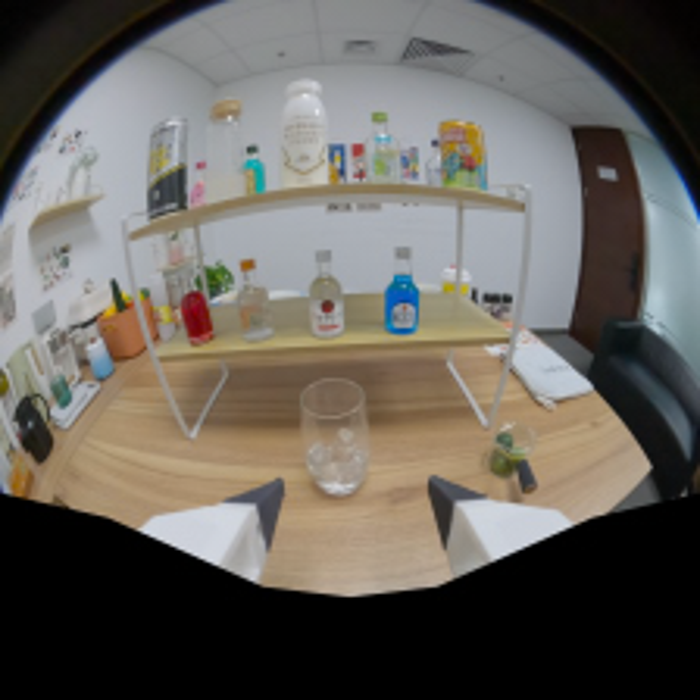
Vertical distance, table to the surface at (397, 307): 19.5 cm
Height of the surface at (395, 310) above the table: 19.1 cm
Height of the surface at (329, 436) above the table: 11.4 cm
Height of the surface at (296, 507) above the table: 0.0 cm
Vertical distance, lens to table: 29.2 cm
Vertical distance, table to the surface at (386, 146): 37.7 cm
